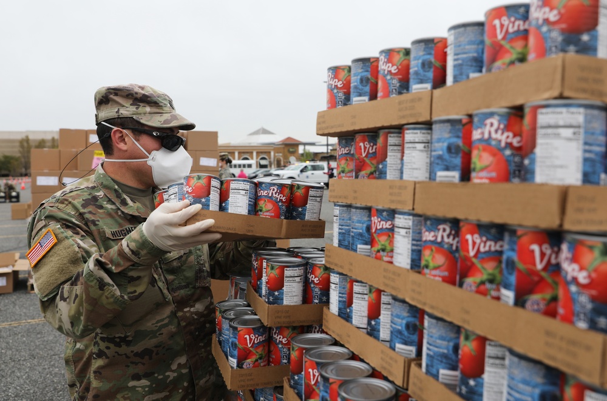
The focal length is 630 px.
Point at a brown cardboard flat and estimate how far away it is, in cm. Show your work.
Pixel: (493, 202)
Edge pixels: (416, 198), (564, 207)
Span in pixels = sqrt((564 - 416)^2 + (207 - 198)^2) = 148 px
Physical span: about 20.7 cm
Distance from the camera = focal length * physical span / span in pixels = 630 * 20.7 / 148 = 88.1 cm
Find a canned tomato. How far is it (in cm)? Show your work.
Pixel: (531, 270)
Edge pixels: (529, 229), (533, 311)
Span in pixels = sqrt((533 - 529)^2 + (311 - 229)^2) = 82 px
Physical span: about 11.2 cm
Distance from the camera = focal length * physical span / span in pixels = 630 * 11.2 / 82 = 86.0 cm
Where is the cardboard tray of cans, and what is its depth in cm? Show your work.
Pixel: (258, 227)
Edge pixels: (186, 222), (324, 232)
Span in pixels = sqrt((324 - 186)^2 + (232 - 222)^2) = 138 px
Physical span: about 29.4 cm
Distance from the camera = focal length * physical span / span in pixels = 630 * 29.4 / 138 = 134.2 cm
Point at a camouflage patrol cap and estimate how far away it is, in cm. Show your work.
Pixel: (138, 107)
Edge pixels: (94, 97), (195, 125)
Span in pixels = sqrt((195 - 94)^2 + (125 - 97)^2) = 105 px
Physical span: about 26.2 cm
Distance from the camera = focal length * physical span / span in pixels = 630 * 26.2 / 105 = 157.2 cm
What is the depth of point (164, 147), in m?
1.62
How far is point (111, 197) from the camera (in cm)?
155.6
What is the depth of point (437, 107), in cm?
100.8
